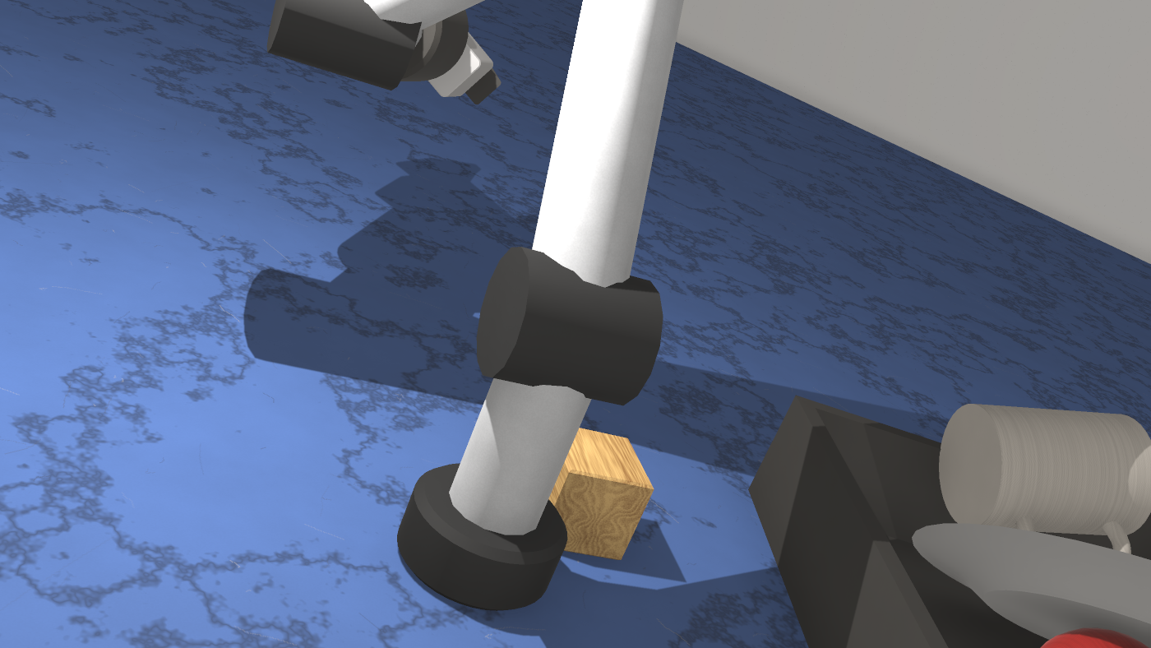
1. What's farther from the viewpoint: the mug at pixel <1046, 470> or the spot at <530, 205>? Answer in a sentence.
Between the mug at pixel <1046, 470> and the spot at <530, 205>, the one lying at greater depth is the spot at <530, 205>.
2. Not the pixel distance, the real one: how far is the mug at pixel <1046, 470> from the block at pixel <601, 494>? Answer in a sentence.
Going straight from the mug at pixel <1046, 470> to the block at pixel <601, 494> covers 0.278 m.
3. Who is nearer to the camera, the spot at <528, 377> or the block at pixel <601, 494>? Answer in a sentence.
When the spot at <528, 377> and the block at pixel <601, 494> are compared by distance to the camera, the closer is the spot at <528, 377>.
